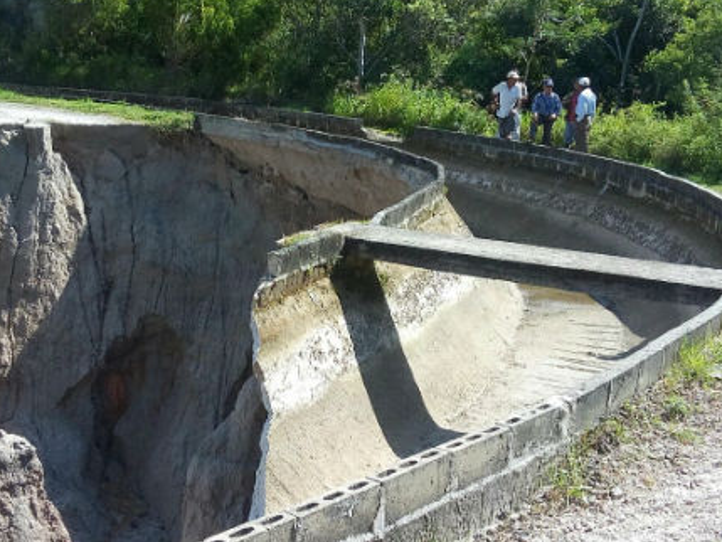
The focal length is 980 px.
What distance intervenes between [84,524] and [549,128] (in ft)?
35.4

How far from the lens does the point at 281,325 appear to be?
9.63m

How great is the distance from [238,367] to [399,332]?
5.08 meters

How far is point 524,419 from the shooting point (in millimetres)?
5747

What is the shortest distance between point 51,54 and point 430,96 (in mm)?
13887

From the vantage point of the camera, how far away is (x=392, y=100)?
71.9 ft

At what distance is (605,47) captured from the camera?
23390 mm

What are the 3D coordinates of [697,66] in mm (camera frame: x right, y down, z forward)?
(7279, -4422, 20967)

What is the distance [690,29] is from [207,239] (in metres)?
11.9

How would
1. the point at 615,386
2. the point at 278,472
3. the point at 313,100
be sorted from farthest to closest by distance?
the point at 313,100 > the point at 278,472 > the point at 615,386

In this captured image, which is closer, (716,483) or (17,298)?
(716,483)

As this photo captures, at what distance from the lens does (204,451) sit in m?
10.9

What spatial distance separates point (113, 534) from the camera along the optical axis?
13351 mm

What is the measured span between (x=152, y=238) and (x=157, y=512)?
16.4 feet

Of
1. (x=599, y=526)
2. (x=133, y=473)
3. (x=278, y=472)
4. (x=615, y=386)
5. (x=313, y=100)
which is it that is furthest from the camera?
(x=313, y=100)

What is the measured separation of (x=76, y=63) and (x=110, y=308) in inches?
615

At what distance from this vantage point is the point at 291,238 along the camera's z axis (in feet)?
35.7

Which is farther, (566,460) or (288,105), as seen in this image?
(288,105)

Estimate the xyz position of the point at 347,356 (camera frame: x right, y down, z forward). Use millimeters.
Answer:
(-137, 872, 10045)

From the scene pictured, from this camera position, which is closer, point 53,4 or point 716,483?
point 716,483

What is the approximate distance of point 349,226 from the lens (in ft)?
37.0

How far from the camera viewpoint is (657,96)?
22184mm

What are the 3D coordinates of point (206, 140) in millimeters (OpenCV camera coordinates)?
(-2871, -2421, 18172)
